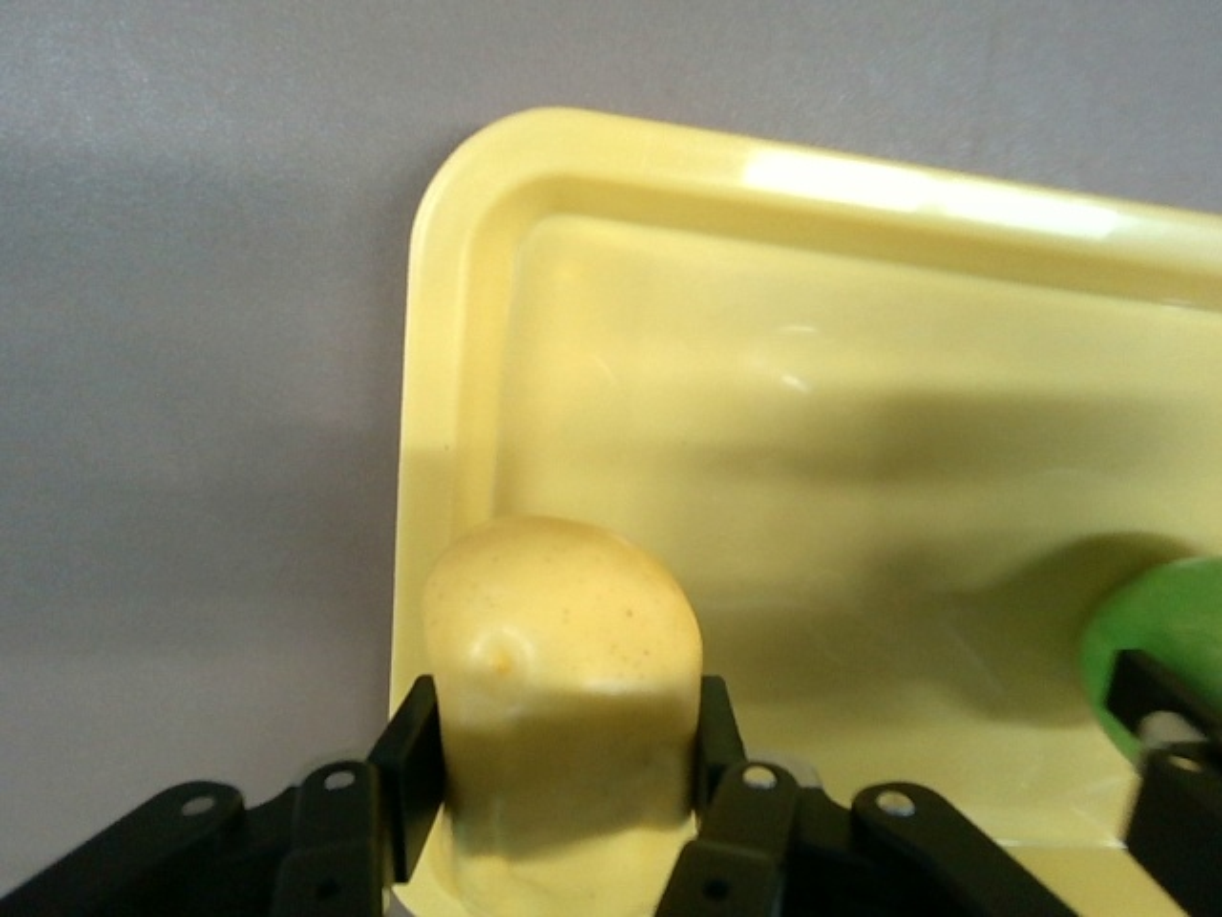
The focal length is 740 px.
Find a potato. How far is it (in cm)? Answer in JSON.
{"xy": [560, 631], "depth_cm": 12.0}
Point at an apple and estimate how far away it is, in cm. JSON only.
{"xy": [1146, 639], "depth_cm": 22.8}
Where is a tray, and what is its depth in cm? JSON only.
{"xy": [860, 383], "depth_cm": 22.7}
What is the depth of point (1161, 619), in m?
0.23
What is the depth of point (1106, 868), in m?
0.29
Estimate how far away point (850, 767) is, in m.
0.28
